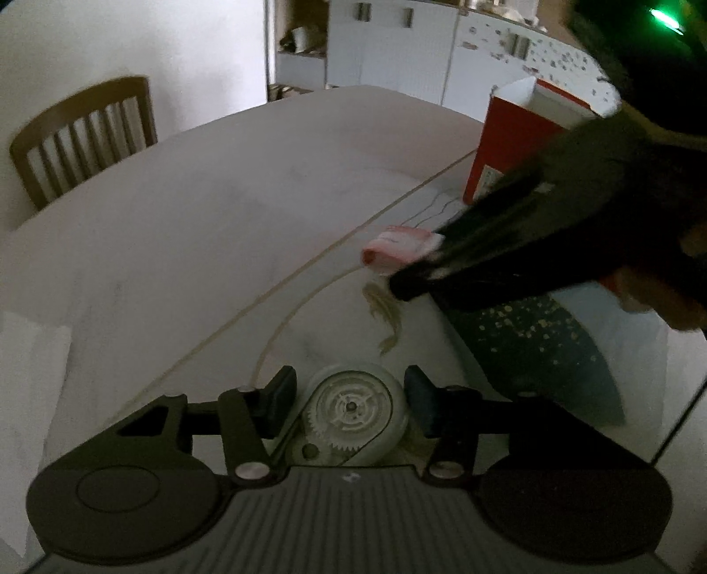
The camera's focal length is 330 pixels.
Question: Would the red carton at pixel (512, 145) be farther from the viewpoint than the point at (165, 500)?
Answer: yes

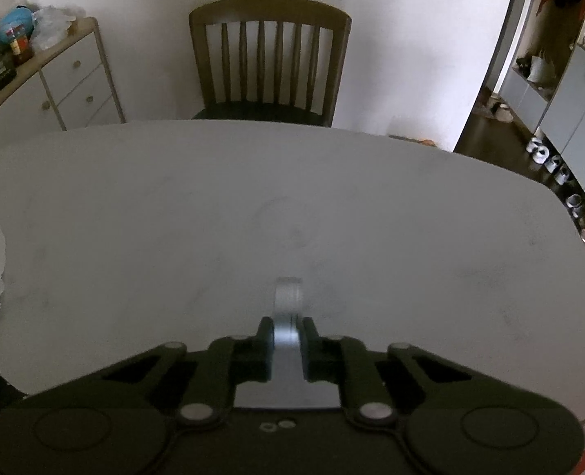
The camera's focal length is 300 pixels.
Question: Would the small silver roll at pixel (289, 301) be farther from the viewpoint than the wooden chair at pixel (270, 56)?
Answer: no

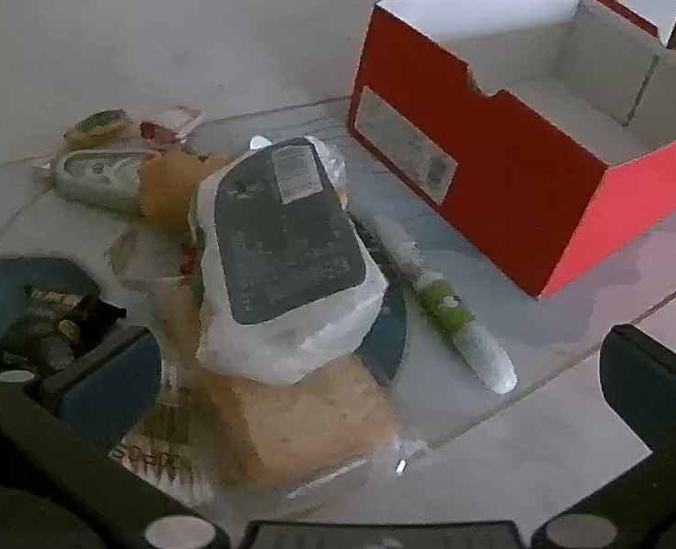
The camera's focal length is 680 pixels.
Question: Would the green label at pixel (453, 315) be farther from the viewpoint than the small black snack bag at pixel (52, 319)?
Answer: yes

